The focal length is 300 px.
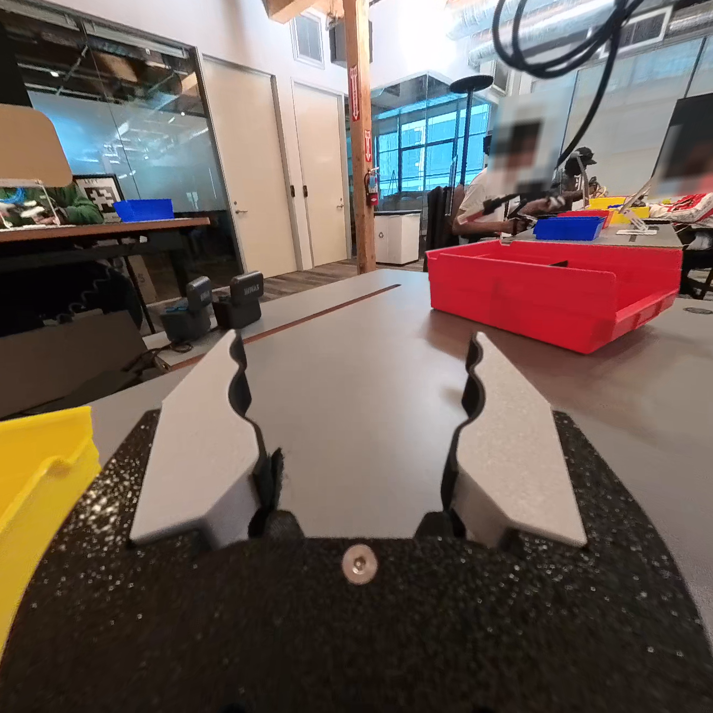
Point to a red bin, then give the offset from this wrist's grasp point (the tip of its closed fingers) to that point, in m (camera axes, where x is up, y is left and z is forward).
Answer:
(540, 297), offset (0.061, -0.237, 0.233)

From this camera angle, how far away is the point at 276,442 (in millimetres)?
262

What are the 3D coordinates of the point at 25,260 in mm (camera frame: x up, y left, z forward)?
(354, 1225, 1107)

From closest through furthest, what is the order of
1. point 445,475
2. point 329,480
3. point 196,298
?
point 445,475
point 329,480
point 196,298

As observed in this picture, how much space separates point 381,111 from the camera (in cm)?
495.0

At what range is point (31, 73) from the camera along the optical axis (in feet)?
7.808

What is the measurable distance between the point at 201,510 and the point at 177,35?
15.018 ft

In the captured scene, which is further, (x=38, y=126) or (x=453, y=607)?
(x=38, y=126)

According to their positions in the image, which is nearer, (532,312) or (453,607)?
(453,607)

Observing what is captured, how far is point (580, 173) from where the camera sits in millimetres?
2947

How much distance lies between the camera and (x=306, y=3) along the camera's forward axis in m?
3.241

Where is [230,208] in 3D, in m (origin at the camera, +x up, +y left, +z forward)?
(1.821, 1.556, 3.691)

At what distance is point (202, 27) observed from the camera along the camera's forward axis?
3.033 meters

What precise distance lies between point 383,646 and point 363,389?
0.288 metres

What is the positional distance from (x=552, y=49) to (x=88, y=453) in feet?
21.376

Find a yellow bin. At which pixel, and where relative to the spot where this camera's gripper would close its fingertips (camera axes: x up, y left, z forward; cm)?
(42,474), offset (-5.7, 11.2, -4.6)

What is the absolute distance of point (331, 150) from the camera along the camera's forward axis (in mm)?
4611

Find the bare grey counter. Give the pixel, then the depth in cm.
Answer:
(347, 405), 30.6 cm

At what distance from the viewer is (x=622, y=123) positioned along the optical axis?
4620 mm

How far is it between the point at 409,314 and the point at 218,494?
50.7 cm
